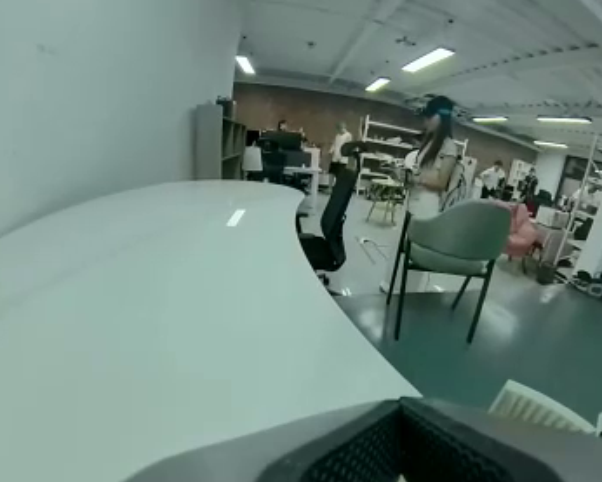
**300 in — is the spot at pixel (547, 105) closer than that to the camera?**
Yes.

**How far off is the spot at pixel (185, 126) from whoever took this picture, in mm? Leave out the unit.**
1253

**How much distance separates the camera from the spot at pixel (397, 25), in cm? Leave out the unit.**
267.0

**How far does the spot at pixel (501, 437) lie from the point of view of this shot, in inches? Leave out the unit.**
1.9

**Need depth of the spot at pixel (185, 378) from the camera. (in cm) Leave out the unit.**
15.4

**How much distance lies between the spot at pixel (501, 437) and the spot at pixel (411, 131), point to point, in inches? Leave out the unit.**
222.7

